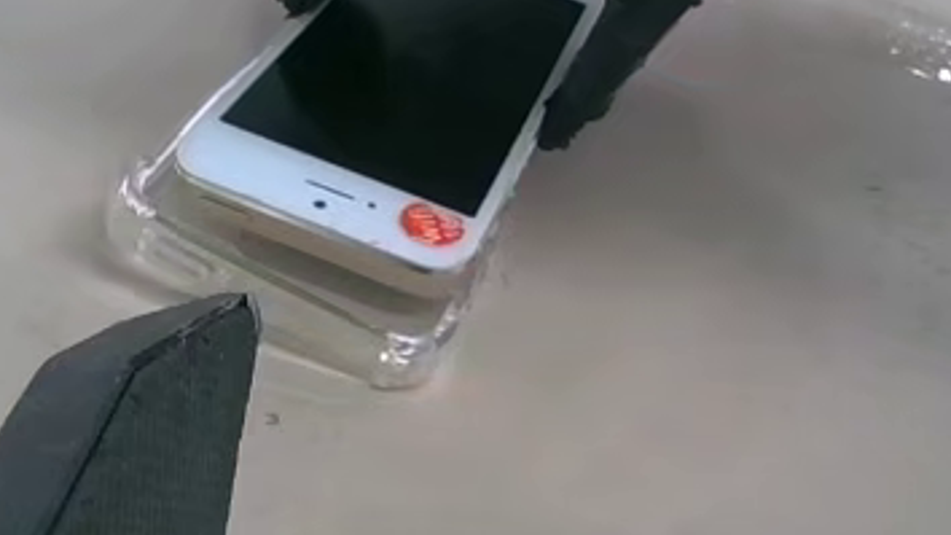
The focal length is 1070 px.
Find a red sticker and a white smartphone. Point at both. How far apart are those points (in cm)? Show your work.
Red sticker: pixel (433, 229), depth ≈ 17.7 cm
White smartphone: pixel (380, 125), depth ≈ 19.6 cm
Difference across the image ≈ 2.3 cm
Depth difference = 19.6 - 17.7 = 1.9 cm
Straight-line distance = sqrt(difference across the image^2 + depth difference^2) = sqrt(2.3^2 + 1.9^2) = 3.0 cm
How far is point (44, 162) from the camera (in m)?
0.18
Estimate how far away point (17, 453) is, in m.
0.07
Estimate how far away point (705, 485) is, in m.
0.16
